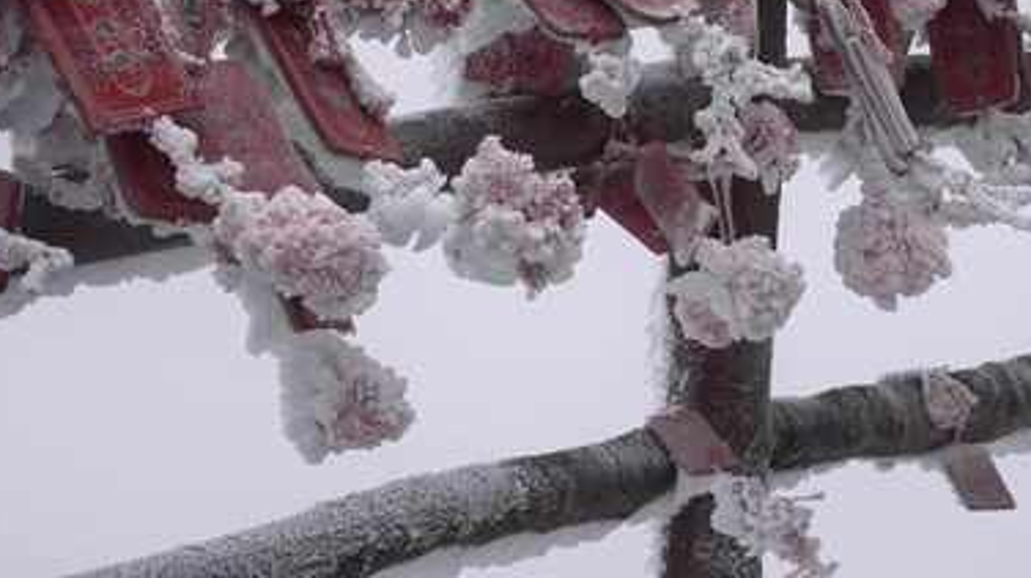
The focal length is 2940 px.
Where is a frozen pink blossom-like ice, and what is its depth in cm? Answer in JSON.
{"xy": [305, 250], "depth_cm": 150.4}
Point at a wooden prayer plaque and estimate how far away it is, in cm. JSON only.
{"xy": [105, 39], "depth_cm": 154.1}
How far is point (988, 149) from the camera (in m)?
2.162
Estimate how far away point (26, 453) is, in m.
1.937
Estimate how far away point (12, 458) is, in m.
1.926
